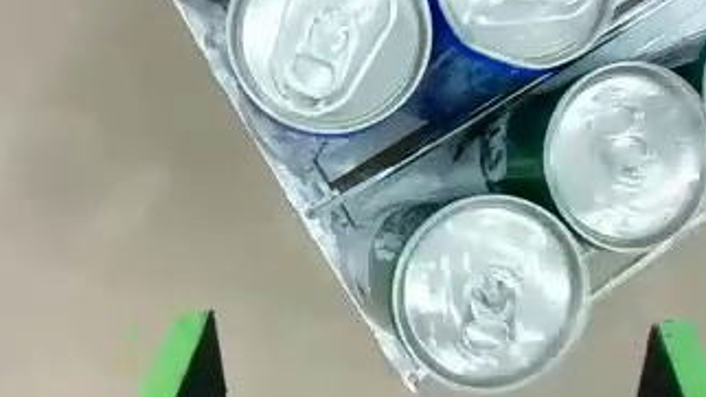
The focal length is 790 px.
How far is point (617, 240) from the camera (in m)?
0.21
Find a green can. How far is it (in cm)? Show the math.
Position in the image: (610, 150)
Edges: (569, 86), (641, 248)
Apparent size = sqrt((641 - 569)^2 + (248 - 86)^2) = 177 px
True size ≈ 4.9 cm
Depth = focal length * true size / apparent size = 790 * 4.9 / 177 = 21.9 cm
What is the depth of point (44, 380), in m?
0.31
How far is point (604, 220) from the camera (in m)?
0.21
